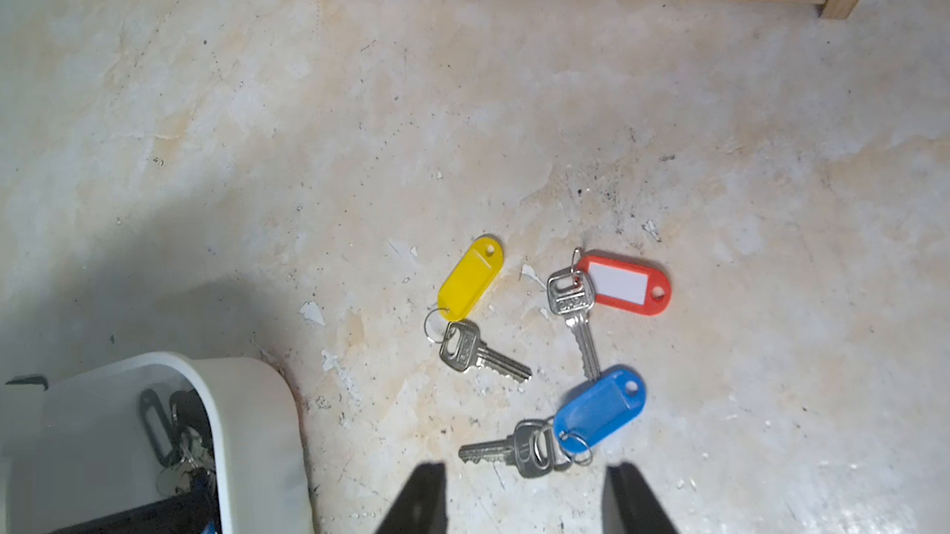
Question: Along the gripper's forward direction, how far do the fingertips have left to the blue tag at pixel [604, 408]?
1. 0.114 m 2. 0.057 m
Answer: 1.

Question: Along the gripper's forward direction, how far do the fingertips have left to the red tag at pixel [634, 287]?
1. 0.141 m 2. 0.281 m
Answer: 1.

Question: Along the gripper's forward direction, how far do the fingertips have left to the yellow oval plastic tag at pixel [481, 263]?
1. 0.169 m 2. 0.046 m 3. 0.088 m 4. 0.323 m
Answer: 1.

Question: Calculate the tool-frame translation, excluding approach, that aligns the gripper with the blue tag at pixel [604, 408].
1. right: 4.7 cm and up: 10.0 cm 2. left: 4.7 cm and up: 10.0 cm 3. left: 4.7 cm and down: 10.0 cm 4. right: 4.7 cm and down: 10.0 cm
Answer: 4.

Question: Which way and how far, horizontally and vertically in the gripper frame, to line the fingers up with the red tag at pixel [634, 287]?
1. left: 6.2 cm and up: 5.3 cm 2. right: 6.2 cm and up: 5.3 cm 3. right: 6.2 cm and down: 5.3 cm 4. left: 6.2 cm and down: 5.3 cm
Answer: 3.

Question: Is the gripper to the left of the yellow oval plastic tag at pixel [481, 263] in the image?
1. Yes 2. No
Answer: 2.

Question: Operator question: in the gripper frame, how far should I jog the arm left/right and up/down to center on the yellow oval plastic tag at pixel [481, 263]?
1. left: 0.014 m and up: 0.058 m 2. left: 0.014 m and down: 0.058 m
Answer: 2.

